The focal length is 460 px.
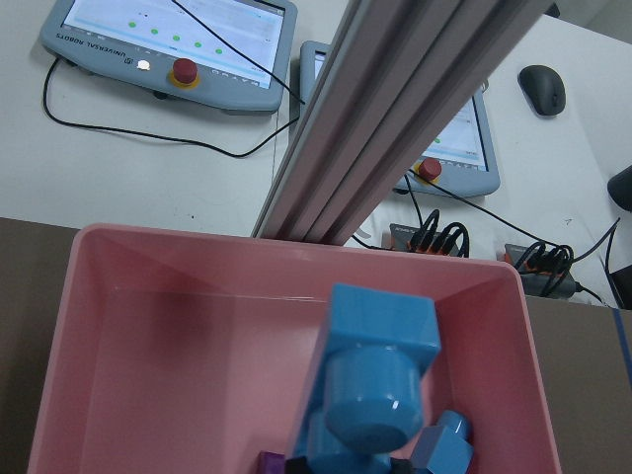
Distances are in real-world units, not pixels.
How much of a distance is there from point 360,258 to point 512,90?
0.652 meters

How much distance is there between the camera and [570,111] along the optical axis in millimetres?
856

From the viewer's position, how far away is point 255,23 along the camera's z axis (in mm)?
660

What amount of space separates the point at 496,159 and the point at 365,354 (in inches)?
26.13

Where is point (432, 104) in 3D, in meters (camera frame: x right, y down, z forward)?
(0.053, -0.062, 0.210)

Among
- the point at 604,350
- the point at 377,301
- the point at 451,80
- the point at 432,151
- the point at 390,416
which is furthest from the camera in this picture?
the point at 432,151

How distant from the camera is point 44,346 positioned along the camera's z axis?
0.339 m

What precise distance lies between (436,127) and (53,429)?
0.835 feet

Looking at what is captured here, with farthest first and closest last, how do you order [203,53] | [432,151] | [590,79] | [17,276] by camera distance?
[590,79] > [432,151] > [203,53] > [17,276]

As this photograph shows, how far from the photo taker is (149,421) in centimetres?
33.7

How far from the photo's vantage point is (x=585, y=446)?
17.43 inches

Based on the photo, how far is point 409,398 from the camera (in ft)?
0.476

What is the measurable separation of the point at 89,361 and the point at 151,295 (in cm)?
7.1

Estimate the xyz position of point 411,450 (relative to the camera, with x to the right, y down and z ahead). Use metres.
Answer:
(0.080, 0.178, 0.387)

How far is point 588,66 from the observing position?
37.05 inches

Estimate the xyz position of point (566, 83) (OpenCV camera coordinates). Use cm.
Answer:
(48.6, -30.4, 89.2)

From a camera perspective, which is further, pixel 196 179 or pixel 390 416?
pixel 196 179

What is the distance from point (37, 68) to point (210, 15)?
23.6 centimetres

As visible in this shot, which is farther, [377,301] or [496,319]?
[496,319]

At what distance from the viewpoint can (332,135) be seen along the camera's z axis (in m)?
0.228

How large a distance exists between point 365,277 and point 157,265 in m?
0.161

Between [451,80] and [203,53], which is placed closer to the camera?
[451,80]

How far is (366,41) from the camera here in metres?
0.181
